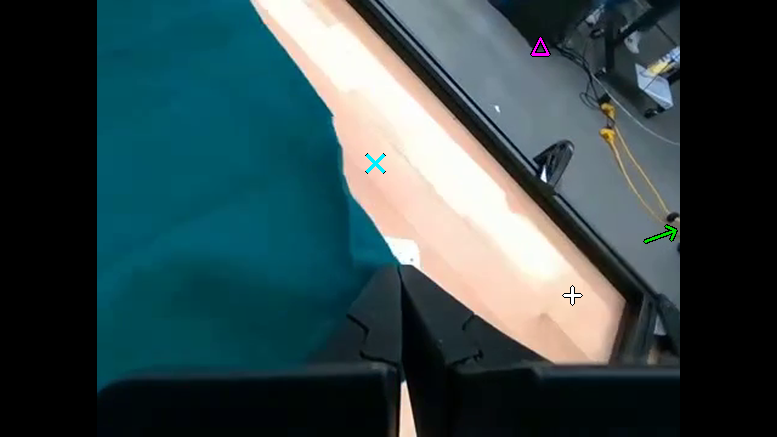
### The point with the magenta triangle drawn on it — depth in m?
2.32 m from the camera.

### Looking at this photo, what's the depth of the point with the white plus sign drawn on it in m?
It's about 0.39 m away.

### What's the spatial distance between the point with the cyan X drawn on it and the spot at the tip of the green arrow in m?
That's roughly 2.48 m.

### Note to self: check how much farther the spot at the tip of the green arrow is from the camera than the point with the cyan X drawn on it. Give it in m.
1.90 m more distance.

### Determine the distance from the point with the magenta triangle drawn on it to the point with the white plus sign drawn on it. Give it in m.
Somewhere around 2.31 m.

